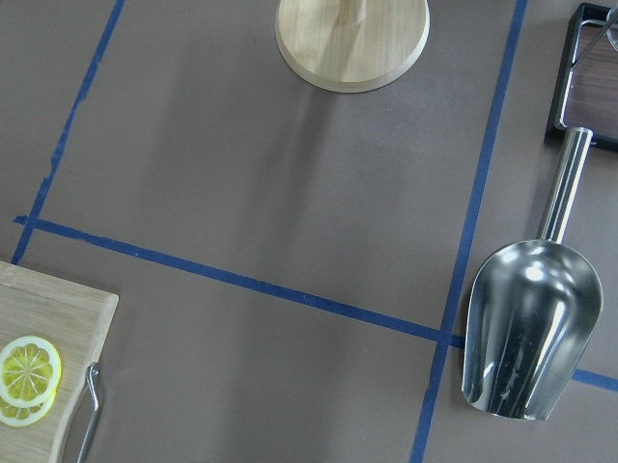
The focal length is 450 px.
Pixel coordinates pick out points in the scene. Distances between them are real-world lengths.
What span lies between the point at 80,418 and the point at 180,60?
0.35 meters

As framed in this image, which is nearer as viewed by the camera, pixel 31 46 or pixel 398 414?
pixel 398 414

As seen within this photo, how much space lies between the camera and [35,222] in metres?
0.43

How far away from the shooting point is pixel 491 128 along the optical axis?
0.42m

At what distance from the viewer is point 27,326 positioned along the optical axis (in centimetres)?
39.5

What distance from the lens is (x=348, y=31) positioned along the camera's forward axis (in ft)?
1.42

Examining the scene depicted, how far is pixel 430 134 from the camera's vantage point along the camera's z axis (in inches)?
16.50

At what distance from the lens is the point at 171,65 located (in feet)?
1.48

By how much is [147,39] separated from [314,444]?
42.3 centimetres

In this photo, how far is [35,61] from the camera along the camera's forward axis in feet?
1.52

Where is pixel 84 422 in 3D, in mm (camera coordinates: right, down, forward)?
(-197, 169, 388)

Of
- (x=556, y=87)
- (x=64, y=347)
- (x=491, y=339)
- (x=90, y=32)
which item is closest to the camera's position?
(x=491, y=339)

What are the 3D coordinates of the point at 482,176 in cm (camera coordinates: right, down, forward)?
(15.7, -4.9, 40.8)

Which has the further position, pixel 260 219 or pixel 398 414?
pixel 260 219

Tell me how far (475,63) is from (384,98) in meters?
0.09

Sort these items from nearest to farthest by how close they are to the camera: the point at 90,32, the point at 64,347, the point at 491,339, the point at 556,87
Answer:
the point at 491,339
the point at 64,347
the point at 556,87
the point at 90,32

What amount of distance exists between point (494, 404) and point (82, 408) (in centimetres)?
35.0

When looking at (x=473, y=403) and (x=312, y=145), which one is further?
(x=312, y=145)

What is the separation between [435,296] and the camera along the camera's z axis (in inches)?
15.39

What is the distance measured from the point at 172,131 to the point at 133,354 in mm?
213

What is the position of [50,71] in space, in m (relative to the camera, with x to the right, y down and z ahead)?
(-0.268, -0.164, 0.460)

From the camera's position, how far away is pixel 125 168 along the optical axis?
43.4 cm

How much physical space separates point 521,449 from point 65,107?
0.53 metres
